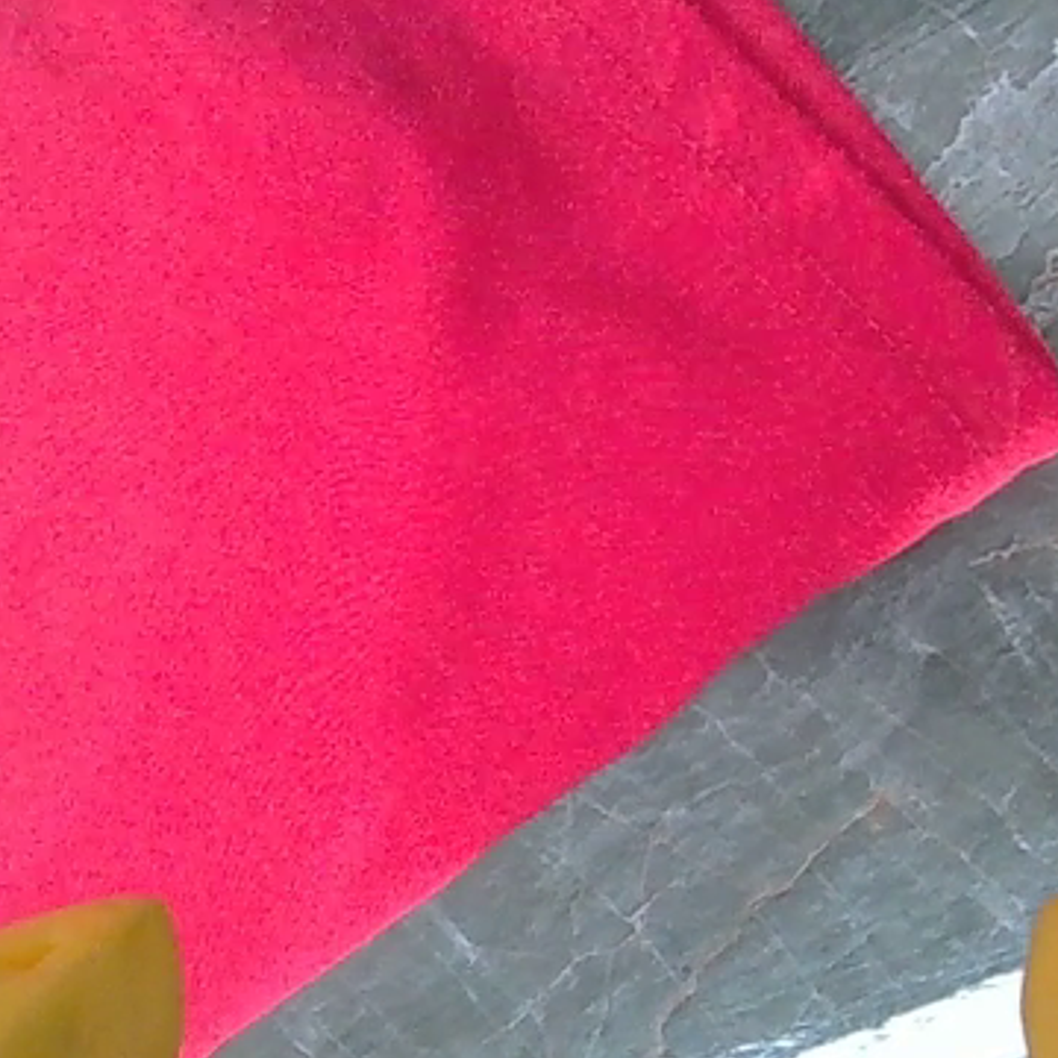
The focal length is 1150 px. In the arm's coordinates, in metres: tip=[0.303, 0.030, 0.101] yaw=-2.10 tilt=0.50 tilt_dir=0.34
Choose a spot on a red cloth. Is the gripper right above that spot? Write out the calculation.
Red cloth: at (286, 307)
Spot straight below the gripper: (821, 680)
Gap right in the image ≈ -0.092 m
Gap up in the image ≈ 0.056 m
Image right, in the arm's axes = (cos(yaw), sin(yaw)) = (cos(-2.10), sin(-2.10)) = (-0.505, -0.863)
Image up, in the arm's axes = (-sin(yaw), cos(yaw)) = (0.863, -0.505)
Move = gap right × image right + gap up × image up = -0.092 × (-0.505, -0.863) + 0.056 × (0.863, -0.505) = (0.095, 0.051) m
Goal = tip + move = (0.303, 0.030) + (0.095, 0.051) = (0.398, 0.081) m
Length of the move = √(0.095² + 0.051²) = 0.108 m
Lined up (within 0.02 m)? 0.108 ≥ 0.02, so no
